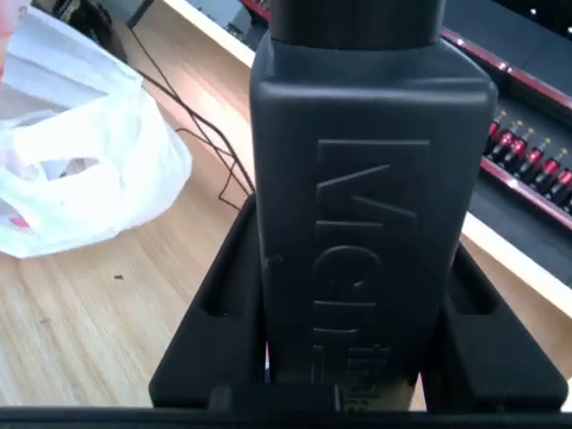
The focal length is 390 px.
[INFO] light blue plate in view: No
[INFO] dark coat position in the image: Not in the image
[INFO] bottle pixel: (368, 215)
